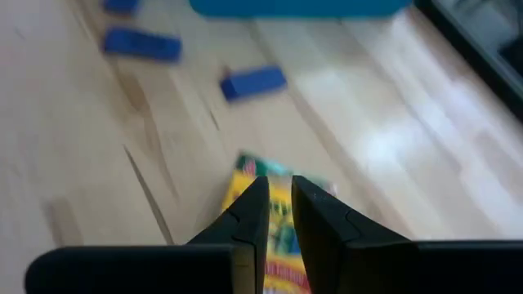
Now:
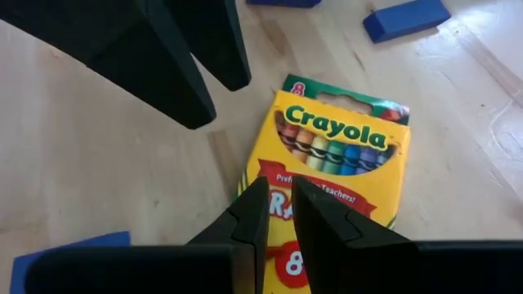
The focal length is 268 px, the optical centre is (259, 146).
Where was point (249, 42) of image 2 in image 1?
[102, 97]
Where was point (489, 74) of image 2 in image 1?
[315, 132]
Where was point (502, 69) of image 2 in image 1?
[323, 129]
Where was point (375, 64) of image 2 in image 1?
[228, 122]
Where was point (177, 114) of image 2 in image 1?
moved
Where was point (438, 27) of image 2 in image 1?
[280, 91]
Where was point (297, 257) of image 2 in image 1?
out of view
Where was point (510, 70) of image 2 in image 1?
[328, 129]
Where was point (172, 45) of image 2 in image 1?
moved
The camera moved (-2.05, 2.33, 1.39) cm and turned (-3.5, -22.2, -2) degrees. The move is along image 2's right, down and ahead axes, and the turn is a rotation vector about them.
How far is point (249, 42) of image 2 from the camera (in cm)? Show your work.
In image 1: (102, 97)
Lens distortion: small
Without the rotation = (102, 97) rotated by (3.5, 22.2, 2) degrees = (221, 84)
Disparity in y = 84 − 42 = 42 px
Pixels from centre = 84 − 146 = -62 px
Depth = (focal length × move down − pixels from centre × move ahead) / disparity = (268 × 2.33 − (-62) × 1.39) / 42 = (624.44 − (-86.18)) / 42 = 710.62 / 42 = 16.9 cm
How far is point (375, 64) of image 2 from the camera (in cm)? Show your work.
In image 1: (228, 122)
Lens distortion: small
Without the rotation = (228, 122) rotated by (3.5, 22.2, 2) degrees = (335, 105)
Disparity in y = 105 − 64 = 41 px
Pixels from centre = 105 − 146 = -41 px
Depth = (focal length × move down − pixels from centre × move ahead) / disparity = (268 × 2.33 − (-41) × 1.39) / 41 = (624.44 − (-56.99)) / 41 = 681.43 / 41 = 16.6 cm
